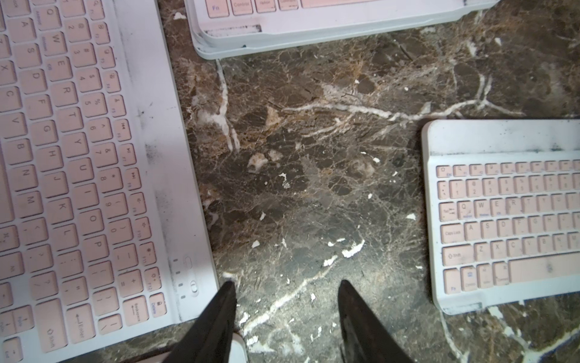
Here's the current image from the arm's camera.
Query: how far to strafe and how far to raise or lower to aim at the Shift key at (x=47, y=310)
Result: left by 154 mm, down by 44 mm
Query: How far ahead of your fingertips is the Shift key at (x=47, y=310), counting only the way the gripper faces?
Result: 18 mm
